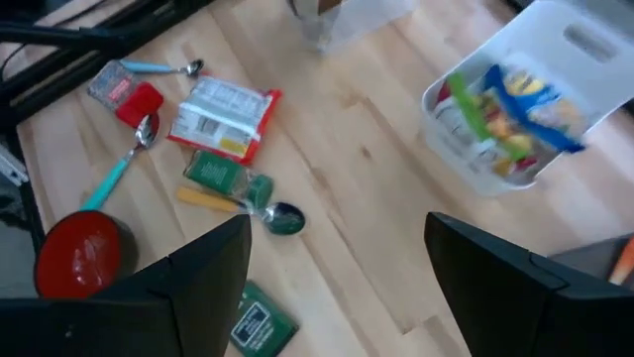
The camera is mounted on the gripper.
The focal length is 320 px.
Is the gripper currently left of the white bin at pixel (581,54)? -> yes
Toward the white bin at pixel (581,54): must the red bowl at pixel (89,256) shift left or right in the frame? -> right
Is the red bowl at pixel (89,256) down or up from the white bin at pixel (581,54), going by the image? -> down
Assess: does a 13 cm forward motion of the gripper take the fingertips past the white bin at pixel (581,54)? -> no
